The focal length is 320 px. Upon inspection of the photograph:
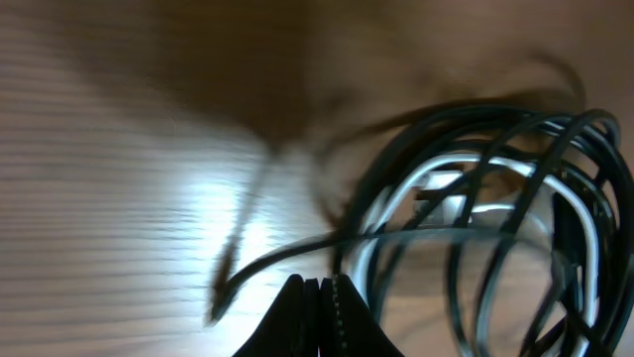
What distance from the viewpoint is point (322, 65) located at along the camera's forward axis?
0.117 m

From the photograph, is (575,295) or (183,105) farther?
(575,295)

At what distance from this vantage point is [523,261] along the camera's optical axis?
0.191m

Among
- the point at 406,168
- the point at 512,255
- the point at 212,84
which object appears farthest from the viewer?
the point at 512,255

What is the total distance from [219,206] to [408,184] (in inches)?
3.15

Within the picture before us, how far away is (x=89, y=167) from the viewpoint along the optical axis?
0.111 meters

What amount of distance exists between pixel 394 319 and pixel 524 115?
0.417 feet

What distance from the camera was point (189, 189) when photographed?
4.86 inches

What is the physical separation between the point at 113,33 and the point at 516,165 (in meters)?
0.160

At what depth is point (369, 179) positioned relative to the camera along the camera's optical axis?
141 millimetres

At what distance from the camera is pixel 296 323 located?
0.067 m

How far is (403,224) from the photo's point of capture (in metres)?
0.153

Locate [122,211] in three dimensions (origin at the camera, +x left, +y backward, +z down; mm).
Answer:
(74, -120, 12)

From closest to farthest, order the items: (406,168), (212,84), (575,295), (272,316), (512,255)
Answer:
(272,316) → (212,84) → (406,168) → (575,295) → (512,255)

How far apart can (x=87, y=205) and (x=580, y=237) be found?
0.219 metres

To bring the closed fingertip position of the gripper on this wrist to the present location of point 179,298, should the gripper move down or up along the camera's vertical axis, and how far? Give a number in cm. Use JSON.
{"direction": "down", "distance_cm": 2.0}

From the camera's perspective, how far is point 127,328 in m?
0.143

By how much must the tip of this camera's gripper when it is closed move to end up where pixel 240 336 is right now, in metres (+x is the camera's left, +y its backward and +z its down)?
(0.039, -0.066, 0.045)

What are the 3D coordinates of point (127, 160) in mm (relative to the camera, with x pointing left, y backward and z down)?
(68, -113, -7)

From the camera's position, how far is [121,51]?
0.100 metres

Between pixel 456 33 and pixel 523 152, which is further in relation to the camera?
pixel 523 152

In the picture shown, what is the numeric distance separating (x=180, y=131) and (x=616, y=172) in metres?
0.191

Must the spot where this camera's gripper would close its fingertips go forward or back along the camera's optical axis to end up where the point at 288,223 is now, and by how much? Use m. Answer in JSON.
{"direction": "forward", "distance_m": 0.045}

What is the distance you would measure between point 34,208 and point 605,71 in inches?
9.68

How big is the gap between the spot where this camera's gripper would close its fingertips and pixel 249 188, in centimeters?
5.3

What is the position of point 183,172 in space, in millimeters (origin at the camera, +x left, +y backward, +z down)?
(51, -120, -3)

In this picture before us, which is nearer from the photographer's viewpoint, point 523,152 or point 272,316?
point 272,316
